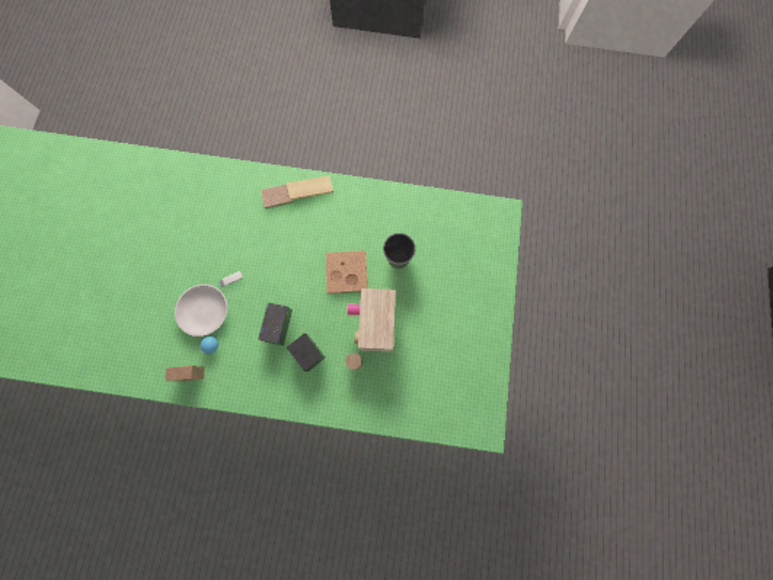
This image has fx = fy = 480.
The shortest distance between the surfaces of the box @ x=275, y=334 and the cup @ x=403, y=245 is 23 cm.
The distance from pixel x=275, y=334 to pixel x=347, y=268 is 21 cm.
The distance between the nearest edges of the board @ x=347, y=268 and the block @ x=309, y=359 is 10 cm.
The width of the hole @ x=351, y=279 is 3 cm.
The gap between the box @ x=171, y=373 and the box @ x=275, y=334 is 13 cm.
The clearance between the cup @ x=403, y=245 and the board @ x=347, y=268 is 5 cm.
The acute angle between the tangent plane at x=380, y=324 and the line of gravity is 90 degrees.
